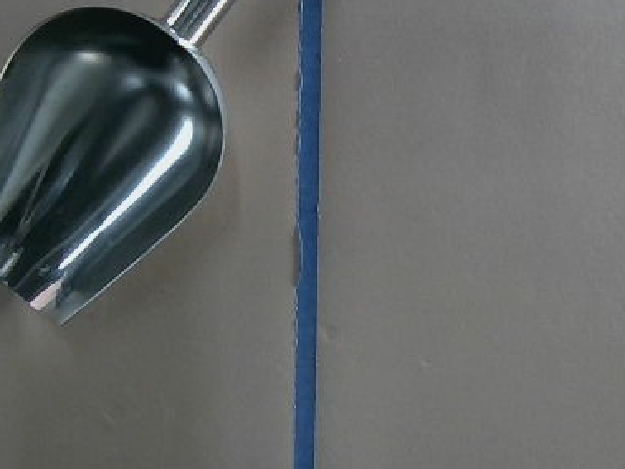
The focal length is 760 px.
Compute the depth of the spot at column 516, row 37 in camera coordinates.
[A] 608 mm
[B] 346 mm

[B]

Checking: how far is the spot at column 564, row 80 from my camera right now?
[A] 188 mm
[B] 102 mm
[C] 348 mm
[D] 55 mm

[C]

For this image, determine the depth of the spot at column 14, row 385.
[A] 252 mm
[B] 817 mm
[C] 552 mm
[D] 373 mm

[D]

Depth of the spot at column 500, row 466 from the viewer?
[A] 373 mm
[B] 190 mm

[A]

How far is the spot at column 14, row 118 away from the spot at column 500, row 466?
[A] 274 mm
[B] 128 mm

[A]

